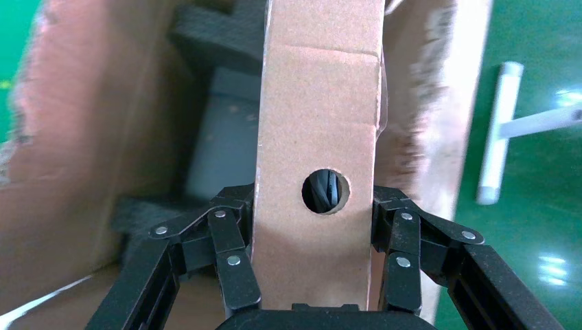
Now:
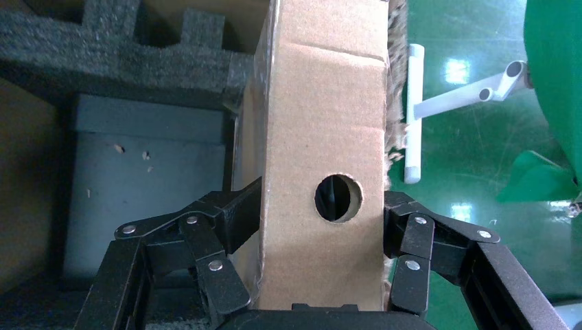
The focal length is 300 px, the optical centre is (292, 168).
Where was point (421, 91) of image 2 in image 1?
[512, 110]
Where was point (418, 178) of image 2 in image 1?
[493, 200]
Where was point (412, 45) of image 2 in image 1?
[507, 64]
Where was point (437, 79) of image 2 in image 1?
[534, 100]
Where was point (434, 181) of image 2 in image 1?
[512, 207]
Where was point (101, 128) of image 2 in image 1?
[227, 91]
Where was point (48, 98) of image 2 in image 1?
[198, 66]
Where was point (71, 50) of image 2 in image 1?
[225, 32]
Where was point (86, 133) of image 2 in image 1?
[216, 94]
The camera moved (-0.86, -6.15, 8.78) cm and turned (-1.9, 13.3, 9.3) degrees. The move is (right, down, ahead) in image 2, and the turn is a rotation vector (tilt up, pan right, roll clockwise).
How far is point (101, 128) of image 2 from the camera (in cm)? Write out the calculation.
Same point in image 1: (227, 91)
Lens distortion: small
Without the rotation = (227, 91) rotated by (1.9, -13.3, -9.3) degrees = (134, 92)
Shift in y = 92 - 128 = -36 px
Pixels from centre = 92 - 168 = -76 px
Depth = (focal length · move down - pixels from centre · move ahead) / shift = (300 · (-6.15) - (-76) · 8.78) / (-36) = (-1845 - (-667.28)) / (-36) = -1177.72 / (-36) = 32.7 cm
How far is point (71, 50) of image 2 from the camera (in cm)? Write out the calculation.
Same point in image 1: (225, 32)
Lens distortion: small
Without the rotation = (225, 32) rotated by (1.9, -13.3, -9.3) degrees = (119, 26)
Shift in x = 119 - 71 = 48 px
Pixels from centre = 119 - 292 = -173 px
Depth = (focal length · move right - pixels from centre · move ahead) / shift = (300 · (-0.86) - (-173) · 8.78) / 48 = (-258 - (-1518.94)) / 48 = 1260.94 / 48 = 26.3 cm
